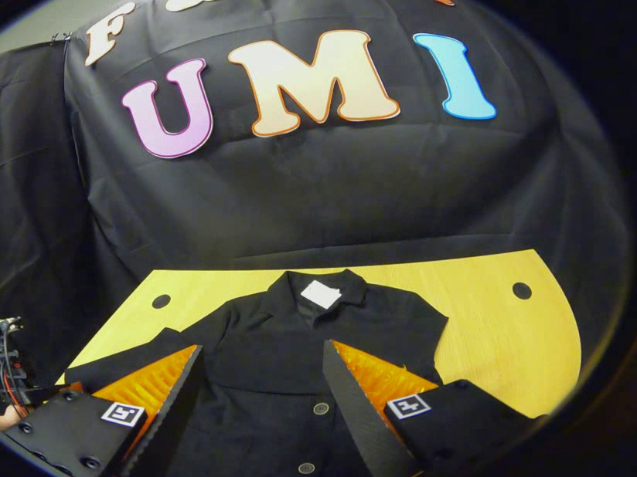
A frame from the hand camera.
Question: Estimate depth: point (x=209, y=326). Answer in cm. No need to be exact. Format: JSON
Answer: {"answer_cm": 42}

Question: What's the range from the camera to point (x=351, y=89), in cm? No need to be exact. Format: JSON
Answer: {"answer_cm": 49}

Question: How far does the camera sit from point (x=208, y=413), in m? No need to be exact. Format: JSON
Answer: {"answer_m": 0.23}

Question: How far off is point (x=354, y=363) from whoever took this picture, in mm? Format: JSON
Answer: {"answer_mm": 114}

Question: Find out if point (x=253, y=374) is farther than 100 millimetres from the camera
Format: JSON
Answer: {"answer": true}

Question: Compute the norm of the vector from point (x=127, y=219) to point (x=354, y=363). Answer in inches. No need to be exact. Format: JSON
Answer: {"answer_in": 35}

